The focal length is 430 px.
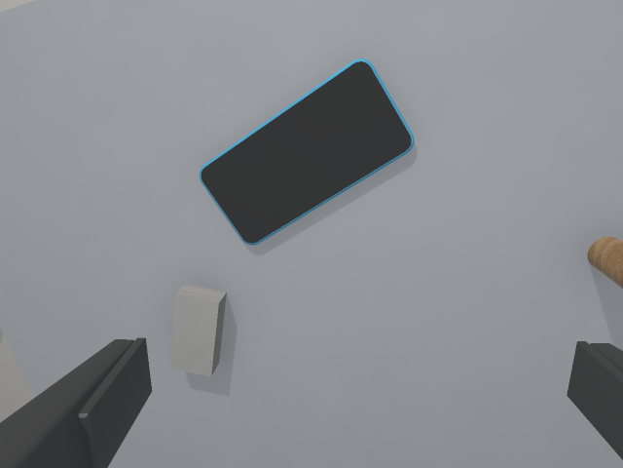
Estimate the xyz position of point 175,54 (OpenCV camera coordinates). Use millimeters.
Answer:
(-96, -127, 305)

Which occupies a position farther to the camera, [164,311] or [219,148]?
[164,311]

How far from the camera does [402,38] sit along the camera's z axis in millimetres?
284

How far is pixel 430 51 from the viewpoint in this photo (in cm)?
28.5

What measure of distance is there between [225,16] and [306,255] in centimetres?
18.0

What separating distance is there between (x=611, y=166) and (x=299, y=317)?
25.1cm

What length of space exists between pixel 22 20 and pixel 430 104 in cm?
29.7

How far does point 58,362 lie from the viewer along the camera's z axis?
1.316 ft

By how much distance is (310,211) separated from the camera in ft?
1.050

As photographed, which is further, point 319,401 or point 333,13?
point 319,401

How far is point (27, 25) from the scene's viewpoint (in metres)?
0.311

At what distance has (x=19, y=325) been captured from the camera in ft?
1.291

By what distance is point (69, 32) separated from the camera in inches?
12.17

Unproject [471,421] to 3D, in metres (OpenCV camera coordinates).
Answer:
(0.136, 0.159, 0.367)

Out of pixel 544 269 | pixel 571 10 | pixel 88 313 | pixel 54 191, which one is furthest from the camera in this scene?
pixel 88 313

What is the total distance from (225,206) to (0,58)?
199mm

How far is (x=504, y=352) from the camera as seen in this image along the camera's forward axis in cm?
34.4
